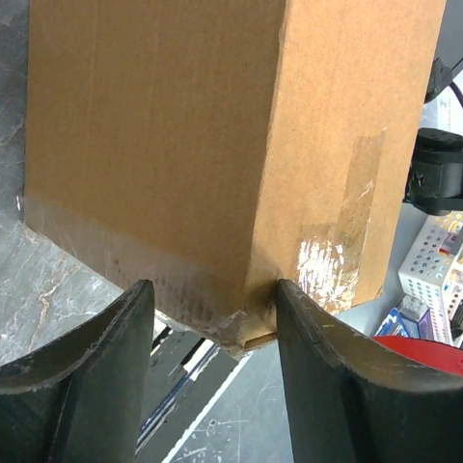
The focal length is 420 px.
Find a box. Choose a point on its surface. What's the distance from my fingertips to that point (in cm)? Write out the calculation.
Where the fingertips would meet: pixel (212, 285), depth ≈ 14.9 cm
Box: pixel (224, 113), depth ≈ 13.2 cm
Ahead = object depth - fingertip depth = 13.2 - 14.9 = -1.7 cm
Right of the fingertips ≈ 0.4 cm
Down from the fingertips ≈ -5.6 cm
Straight-line distance = √(ahead² + right² + down²) = √((-1.7)² + 0.4² + (-5.6)²) = 5.9 cm
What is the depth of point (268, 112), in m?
0.121
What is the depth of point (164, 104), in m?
0.152
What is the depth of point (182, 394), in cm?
41.6
